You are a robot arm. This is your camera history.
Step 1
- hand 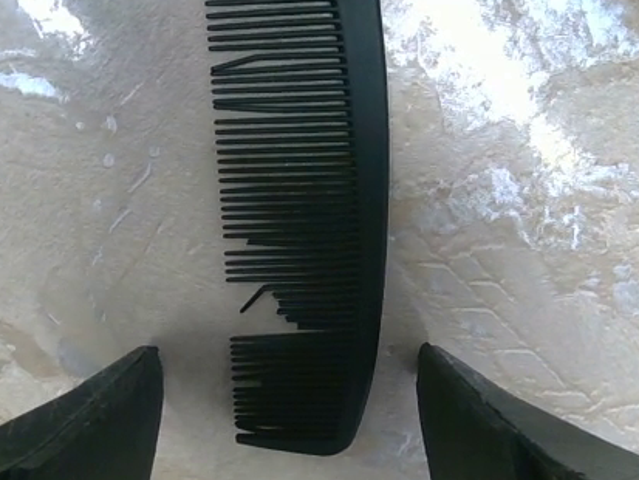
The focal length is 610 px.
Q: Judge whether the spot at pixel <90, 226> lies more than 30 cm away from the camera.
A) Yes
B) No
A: B
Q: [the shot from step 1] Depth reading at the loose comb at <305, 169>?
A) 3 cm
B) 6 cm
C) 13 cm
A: C
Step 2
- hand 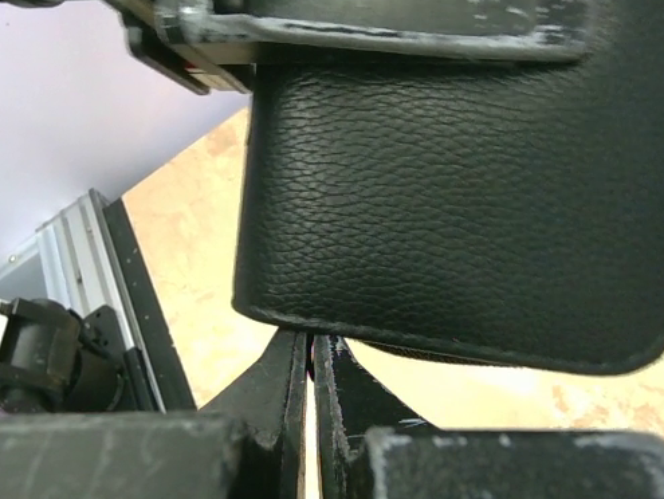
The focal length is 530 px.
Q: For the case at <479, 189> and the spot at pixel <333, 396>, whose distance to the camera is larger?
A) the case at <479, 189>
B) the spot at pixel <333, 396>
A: A
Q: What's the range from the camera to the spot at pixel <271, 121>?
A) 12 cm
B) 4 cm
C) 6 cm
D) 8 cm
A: A
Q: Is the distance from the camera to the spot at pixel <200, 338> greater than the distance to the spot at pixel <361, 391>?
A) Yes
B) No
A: A
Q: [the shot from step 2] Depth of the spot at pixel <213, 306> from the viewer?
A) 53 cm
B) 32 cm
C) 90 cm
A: A
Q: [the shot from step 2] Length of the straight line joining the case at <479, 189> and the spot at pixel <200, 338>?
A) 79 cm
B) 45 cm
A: B
